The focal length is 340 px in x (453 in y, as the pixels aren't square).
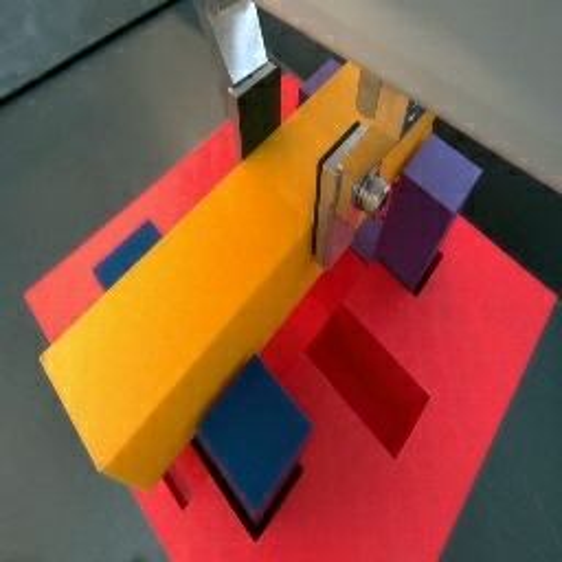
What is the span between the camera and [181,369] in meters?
0.102

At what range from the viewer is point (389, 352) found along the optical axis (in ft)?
0.633

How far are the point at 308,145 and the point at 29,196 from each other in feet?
0.910

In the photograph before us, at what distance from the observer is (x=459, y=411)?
0.592 ft

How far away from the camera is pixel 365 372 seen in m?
0.223

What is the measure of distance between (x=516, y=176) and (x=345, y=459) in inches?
8.28

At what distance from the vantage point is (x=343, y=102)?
154 mm

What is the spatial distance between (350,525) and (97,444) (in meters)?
0.118

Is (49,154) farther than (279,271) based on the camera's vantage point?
Yes

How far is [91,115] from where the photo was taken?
1.117ft

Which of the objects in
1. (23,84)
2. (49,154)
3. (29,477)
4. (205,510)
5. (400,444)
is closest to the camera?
(205,510)

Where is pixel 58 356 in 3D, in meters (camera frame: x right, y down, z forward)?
(-0.065, 0.017, 0.102)

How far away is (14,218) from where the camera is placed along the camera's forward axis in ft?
0.946

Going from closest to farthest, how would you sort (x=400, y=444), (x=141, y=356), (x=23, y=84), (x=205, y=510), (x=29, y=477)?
1. (x=141, y=356)
2. (x=205, y=510)
3. (x=400, y=444)
4. (x=29, y=477)
5. (x=23, y=84)

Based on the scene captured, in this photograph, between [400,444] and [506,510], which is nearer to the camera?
[400,444]

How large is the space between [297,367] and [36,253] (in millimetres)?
230

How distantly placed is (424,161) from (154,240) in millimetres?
136

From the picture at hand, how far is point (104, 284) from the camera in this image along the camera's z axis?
0.466 feet

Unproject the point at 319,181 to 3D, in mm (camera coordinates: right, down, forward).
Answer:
(15, -25, 115)

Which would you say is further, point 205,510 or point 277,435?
point 205,510

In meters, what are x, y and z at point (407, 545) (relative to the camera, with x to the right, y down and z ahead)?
(0.061, 0.091, 0.155)

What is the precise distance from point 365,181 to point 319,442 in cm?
10.8

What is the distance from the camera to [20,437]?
221 mm
